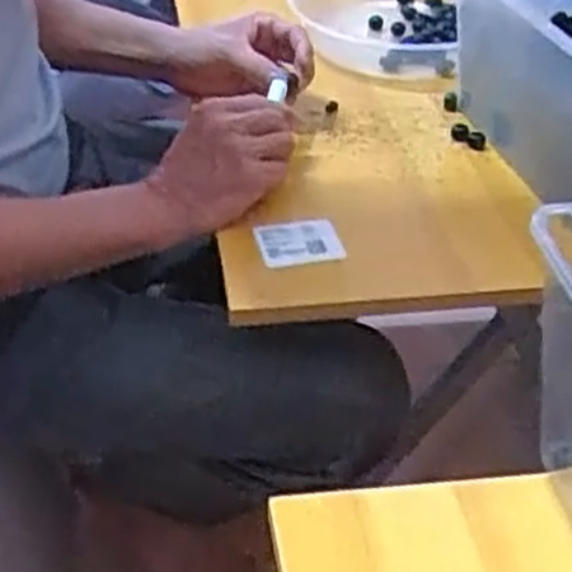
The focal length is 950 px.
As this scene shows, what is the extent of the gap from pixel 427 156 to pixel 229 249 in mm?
211

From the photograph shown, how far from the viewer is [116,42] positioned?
857mm

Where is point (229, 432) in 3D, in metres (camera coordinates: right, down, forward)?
(-0.044, 0.112, 0.742)

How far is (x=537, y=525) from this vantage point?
500 millimetres

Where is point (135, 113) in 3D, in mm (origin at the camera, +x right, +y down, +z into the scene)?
(-145, -165, 892)

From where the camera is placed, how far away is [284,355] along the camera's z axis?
2.377ft

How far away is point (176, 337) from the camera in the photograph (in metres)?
0.733

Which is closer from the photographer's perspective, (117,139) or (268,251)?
(268,251)

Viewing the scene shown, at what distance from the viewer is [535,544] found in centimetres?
49.2

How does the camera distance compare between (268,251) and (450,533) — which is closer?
(450,533)

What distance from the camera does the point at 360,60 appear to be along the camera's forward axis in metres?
0.914

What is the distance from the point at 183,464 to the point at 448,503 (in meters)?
0.318

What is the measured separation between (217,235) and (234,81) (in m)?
0.169

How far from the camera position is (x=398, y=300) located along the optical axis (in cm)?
64.9

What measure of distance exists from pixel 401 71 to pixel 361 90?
0.189 feet

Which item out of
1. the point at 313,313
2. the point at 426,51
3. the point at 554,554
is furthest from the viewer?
the point at 426,51

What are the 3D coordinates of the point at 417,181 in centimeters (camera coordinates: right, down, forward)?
(10.7, -8.6, 77.7)

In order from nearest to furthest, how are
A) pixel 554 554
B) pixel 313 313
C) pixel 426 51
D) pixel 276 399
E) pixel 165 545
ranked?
pixel 554 554
pixel 313 313
pixel 276 399
pixel 426 51
pixel 165 545

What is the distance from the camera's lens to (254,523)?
0.991 m

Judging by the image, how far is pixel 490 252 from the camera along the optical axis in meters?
0.686

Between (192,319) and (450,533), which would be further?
(192,319)

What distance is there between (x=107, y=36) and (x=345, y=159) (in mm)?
259

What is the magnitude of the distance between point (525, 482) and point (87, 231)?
0.322 meters
